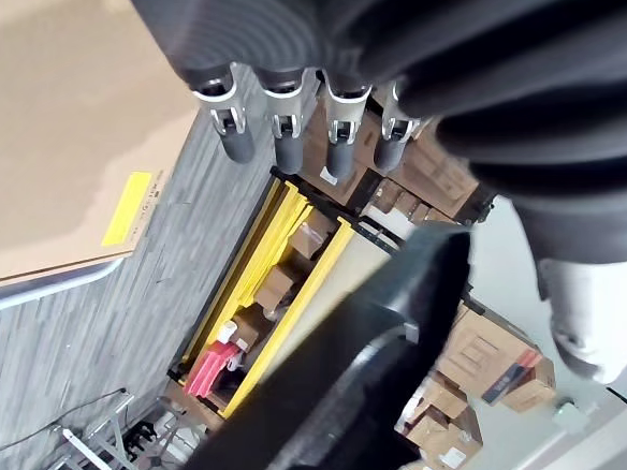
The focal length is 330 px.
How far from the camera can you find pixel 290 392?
115mm

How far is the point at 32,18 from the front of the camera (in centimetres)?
25.4

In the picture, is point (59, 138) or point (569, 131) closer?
point (569, 131)

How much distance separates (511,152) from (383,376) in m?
0.11

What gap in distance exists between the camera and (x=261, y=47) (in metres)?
0.07

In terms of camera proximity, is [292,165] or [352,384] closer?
[352,384]

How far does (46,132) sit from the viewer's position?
0.980 feet

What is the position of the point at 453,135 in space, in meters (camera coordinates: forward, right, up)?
(0.075, 0.031, 0.022)

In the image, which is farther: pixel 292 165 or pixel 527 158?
pixel 292 165

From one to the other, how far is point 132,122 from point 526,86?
385 millimetres

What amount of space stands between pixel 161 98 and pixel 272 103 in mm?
283

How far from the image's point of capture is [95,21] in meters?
0.28

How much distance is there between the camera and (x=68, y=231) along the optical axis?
370 millimetres

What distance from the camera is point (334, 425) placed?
134 millimetres

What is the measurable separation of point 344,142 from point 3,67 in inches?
10.44

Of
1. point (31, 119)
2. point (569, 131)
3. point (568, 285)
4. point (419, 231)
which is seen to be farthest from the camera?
point (31, 119)

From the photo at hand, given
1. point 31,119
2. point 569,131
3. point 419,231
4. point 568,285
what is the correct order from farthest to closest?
1. point 31,119
2. point 419,231
3. point 568,285
4. point 569,131

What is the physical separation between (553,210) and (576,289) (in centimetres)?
5.8

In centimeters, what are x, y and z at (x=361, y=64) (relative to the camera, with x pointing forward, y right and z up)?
(6.4, 0.9, 3.1)

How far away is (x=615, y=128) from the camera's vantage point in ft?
0.21

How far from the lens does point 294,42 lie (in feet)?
0.22

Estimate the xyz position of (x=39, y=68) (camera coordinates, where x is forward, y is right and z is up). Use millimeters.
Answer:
(275, -212, 128)

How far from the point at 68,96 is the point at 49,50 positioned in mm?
36
